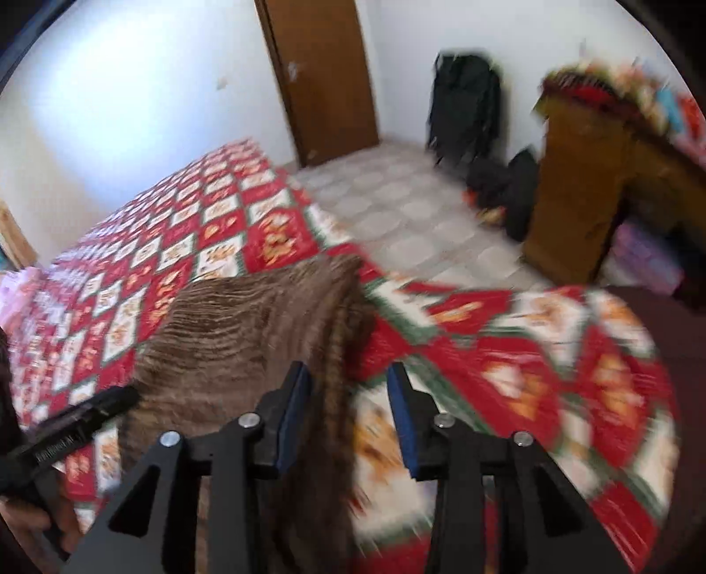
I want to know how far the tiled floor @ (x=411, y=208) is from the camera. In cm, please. 145 cm
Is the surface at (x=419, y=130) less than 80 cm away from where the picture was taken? no
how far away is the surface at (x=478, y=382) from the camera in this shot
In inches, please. 5 in
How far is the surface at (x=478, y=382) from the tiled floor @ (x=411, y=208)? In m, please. 1.48 m
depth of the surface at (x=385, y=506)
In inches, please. 4 in
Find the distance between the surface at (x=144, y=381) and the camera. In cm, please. 16 cm
